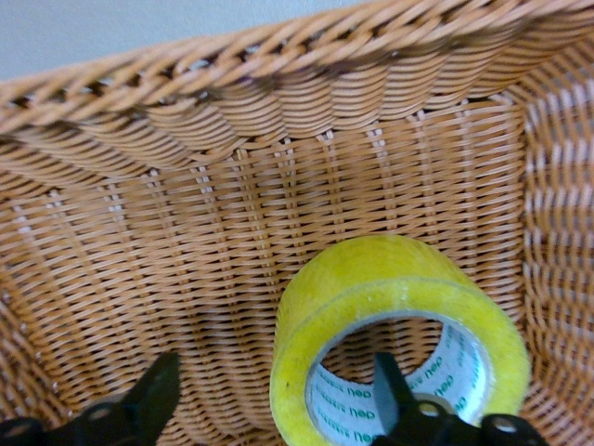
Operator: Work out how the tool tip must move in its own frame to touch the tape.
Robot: right 3.8 cm, up 4.4 cm and back 2.0 cm
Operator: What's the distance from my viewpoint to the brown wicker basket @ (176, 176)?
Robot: ~17.4 cm
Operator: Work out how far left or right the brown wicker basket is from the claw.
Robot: left 4.9 cm
